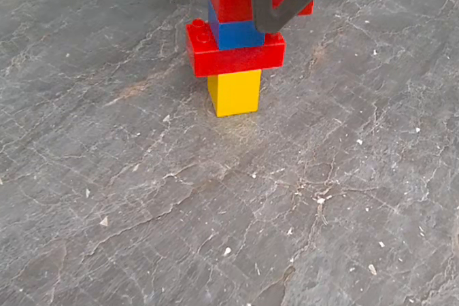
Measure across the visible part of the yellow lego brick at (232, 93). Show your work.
Real span ~ 3.6 cm
Opposite edges: (210, 97), (259, 90)
Apparent span = sqrt((259 - 210)**2 + (97 - 90)**2) = 49 px
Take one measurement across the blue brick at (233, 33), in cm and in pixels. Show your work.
Real span ~ 3.5 cm
Opposite edges: (209, 23), (259, 45)
Apparent span = sqrt((259 - 209)**2 + (45 - 23)**2) = 55 px
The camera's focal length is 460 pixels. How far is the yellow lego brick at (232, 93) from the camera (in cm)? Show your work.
Distance = focal length * real span / apparent span = 460 * 3.6 / 49 = 33.8 cm
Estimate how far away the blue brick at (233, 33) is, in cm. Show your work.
Distance = focal length * real span / apparent span = 460 * 3.5 / 55 = 29.3 cm
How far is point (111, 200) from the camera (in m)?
0.28
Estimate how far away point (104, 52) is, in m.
0.37
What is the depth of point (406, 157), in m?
0.34
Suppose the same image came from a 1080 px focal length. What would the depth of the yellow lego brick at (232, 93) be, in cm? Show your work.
Distance = focal length * real span / apparent span = 1080 * 3.6 / 49 = 79.3 cm
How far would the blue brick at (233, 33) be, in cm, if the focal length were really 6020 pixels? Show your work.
Distance = focal length * real span / apparent span = 6020 * 3.5 / 55 = 383.1 cm
